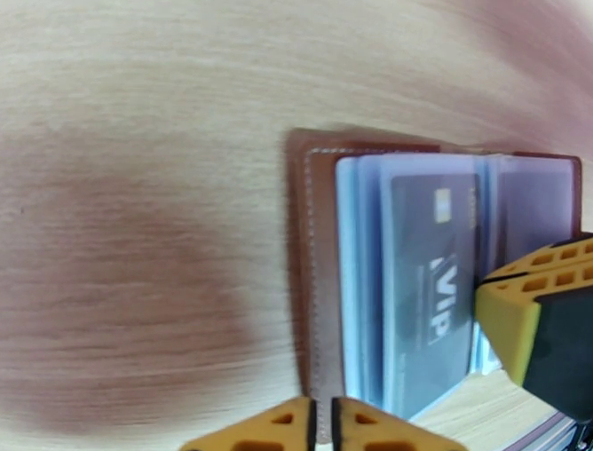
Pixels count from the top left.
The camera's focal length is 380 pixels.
Q: what depth is the point at (x=210, y=415) at
Use cm. Round it. Digits only.
A: 11
Q: Straight-line distance, the point at (x=553, y=270) to the point at (x=21, y=213)? Use cm. Round it. Digits only.
A: 18
Q: Camera distance of the point at (x=446, y=336)? Use cm. Round it. Digits only.
A: 13
Q: Depth order question: does the point at (x=371, y=275) come after the point at (x=21, y=213) going away from the camera? True or false?
A: true
Q: What's the distance to the point at (x=239, y=64) from the camera position? Use cm. Round it. Digits only.
A: 10
Q: With the point at (x=30, y=82) as zero, what's the depth of the point at (x=553, y=270)? Use cm. Round it. Digits only.
A: 3
